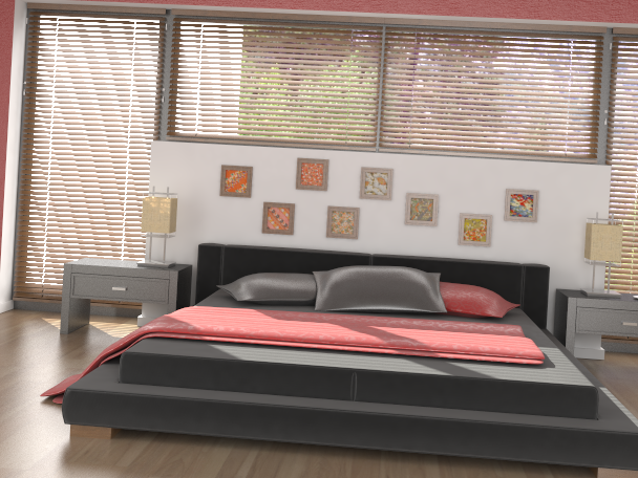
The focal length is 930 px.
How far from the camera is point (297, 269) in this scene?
5.75m

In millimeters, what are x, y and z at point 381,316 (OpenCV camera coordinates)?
(333, 409, 5011)

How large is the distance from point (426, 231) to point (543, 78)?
128 cm

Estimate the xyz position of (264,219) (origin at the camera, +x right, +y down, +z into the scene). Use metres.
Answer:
(-0.34, -0.12, 5.93)

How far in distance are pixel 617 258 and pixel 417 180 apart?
1280mm

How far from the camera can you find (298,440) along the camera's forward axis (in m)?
3.51

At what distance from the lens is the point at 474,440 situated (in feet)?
11.3

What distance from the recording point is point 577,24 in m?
5.91

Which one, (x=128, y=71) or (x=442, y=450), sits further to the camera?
(x=128, y=71)

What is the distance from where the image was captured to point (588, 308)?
5375 mm

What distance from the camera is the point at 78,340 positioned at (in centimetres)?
547

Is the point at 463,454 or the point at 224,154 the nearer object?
the point at 463,454

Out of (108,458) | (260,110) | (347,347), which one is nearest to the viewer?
(108,458)

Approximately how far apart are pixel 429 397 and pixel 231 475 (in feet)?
2.73

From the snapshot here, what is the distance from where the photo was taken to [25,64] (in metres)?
6.31

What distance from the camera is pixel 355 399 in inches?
143

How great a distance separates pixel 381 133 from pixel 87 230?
210 cm

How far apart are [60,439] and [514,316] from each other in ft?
8.98

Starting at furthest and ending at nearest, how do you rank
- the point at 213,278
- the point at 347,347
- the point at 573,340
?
1. the point at 213,278
2. the point at 573,340
3. the point at 347,347

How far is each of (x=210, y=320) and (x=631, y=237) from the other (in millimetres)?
3115

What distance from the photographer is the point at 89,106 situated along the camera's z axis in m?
6.32

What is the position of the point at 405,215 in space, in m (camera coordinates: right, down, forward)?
(0.54, -0.15, 5.86)

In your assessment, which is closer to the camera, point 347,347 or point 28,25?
point 347,347
